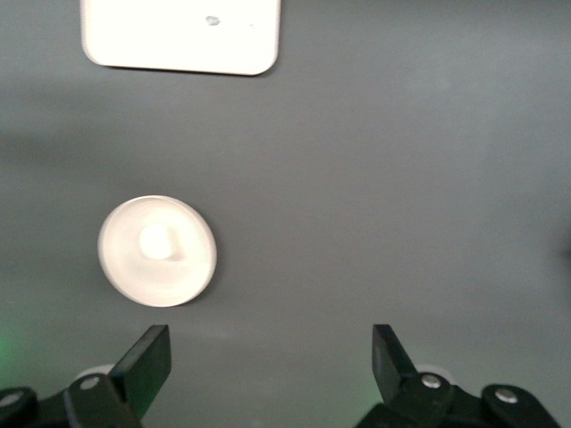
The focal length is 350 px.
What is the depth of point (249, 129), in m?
0.565
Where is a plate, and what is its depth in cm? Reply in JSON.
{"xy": [121, 267], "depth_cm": 60.7}
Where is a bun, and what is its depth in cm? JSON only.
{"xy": [158, 240], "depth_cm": 57.6}
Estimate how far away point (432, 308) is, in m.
0.610
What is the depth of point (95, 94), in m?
0.563
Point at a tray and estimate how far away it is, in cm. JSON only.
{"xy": [178, 36], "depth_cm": 53.9}
